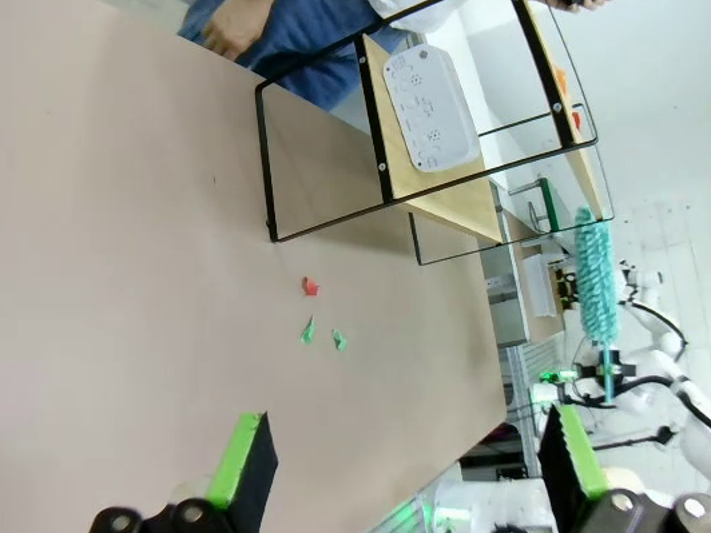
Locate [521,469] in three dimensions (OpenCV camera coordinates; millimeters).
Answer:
(749, 910, 1957)

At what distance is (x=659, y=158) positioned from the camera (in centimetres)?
300.7

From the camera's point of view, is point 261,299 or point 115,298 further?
point 261,299

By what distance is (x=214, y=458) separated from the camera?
1.309 ft

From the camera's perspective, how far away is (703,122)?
280.4 cm

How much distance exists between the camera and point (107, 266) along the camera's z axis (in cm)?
35.8

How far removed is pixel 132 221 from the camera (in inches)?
15.33

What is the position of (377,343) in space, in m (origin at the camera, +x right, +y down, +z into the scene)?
(0.032, 0.112, 0.691)

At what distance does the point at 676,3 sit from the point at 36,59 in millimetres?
2585

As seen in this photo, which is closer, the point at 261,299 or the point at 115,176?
the point at 115,176

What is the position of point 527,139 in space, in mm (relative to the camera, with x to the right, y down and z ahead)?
(1043, -780, 2760)

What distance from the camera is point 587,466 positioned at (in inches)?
3.99

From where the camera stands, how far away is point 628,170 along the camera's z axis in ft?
10.29

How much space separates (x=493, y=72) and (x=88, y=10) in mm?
2428

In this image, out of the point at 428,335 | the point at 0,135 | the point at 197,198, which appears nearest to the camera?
the point at 0,135

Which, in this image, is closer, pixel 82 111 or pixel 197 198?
pixel 82 111

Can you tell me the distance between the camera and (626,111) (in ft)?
9.42

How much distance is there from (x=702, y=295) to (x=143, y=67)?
356.5 cm

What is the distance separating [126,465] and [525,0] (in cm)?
53.5

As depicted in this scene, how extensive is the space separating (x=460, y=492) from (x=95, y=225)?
94.2cm

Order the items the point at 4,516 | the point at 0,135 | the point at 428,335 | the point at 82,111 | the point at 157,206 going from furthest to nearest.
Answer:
the point at 428,335
the point at 157,206
the point at 82,111
the point at 0,135
the point at 4,516

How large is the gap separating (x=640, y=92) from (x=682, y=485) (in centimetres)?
279.2

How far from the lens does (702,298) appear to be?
9.133 feet
